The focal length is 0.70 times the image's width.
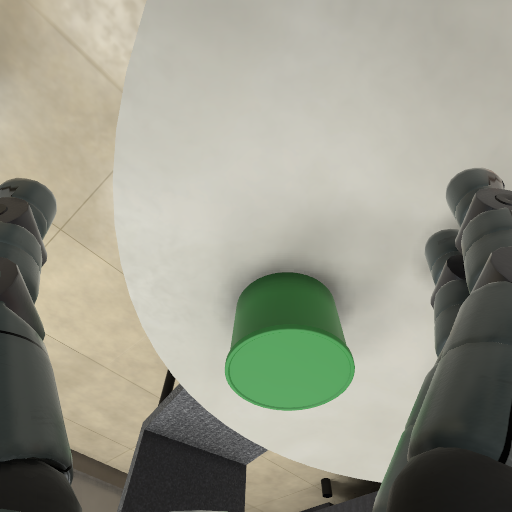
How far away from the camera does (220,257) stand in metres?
0.564

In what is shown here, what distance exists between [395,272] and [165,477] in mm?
1177

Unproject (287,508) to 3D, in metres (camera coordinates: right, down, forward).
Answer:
(0.251, 2.011, 2.907)

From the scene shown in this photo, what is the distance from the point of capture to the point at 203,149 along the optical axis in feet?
1.528

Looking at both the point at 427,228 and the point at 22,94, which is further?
the point at 22,94

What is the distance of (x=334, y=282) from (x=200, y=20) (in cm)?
40.0

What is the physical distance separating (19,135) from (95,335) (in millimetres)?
970

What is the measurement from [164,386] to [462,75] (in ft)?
4.850

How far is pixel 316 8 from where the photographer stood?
37.7 centimetres

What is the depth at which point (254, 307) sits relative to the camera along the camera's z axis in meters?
0.531

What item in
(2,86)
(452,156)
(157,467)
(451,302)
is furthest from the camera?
(157,467)

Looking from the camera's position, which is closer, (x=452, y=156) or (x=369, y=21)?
(x=369, y=21)

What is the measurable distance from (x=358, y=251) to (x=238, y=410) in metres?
0.471

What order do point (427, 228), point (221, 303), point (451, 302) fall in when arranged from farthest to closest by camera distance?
point (221, 303) > point (427, 228) > point (451, 302)

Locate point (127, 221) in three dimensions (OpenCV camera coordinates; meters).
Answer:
(-0.187, -0.050, 0.530)

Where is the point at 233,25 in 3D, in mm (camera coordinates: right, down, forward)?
(-24, -245, 387)

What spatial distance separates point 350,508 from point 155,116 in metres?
2.698

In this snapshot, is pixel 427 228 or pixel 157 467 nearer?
pixel 427 228

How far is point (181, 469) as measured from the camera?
1.344 m

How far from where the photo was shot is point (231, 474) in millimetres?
1443

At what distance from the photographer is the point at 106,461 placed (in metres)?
2.525

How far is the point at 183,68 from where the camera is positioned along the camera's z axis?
0.412 metres

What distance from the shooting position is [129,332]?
176.3 centimetres
